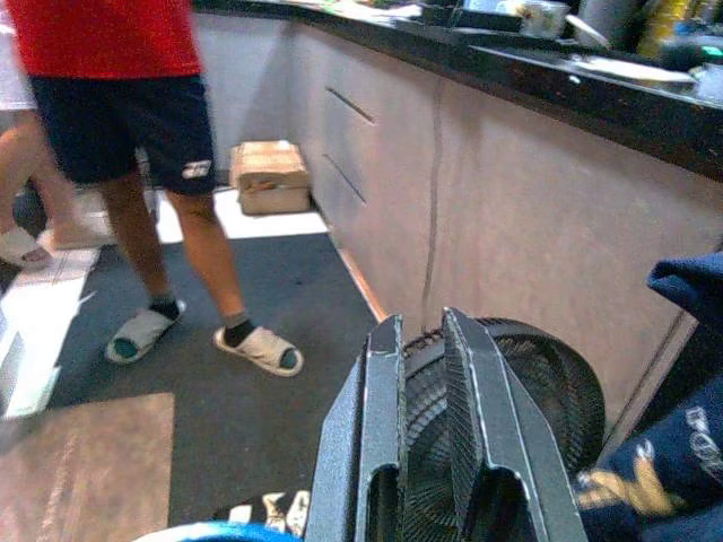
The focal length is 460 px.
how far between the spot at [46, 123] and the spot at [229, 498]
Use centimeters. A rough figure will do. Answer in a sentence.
The segment joining the spot at [46, 123] and the spot at [229, 498] has a length of 81 cm.
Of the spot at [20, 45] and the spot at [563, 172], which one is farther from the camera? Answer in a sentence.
Between the spot at [563, 172] and the spot at [20, 45], the greater distance from the camera belongs to the spot at [20, 45].
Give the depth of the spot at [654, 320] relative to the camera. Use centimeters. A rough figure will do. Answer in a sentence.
The distance between the lens and the spot at [654, 320] is 51 cm.
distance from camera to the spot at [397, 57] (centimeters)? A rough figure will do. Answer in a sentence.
In camera coordinates, the spot at [397, 57] has a depth of 103 cm.
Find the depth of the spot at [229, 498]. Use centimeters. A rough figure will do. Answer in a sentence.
The distance between the lens and the spot at [229, 498] is 88 cm.
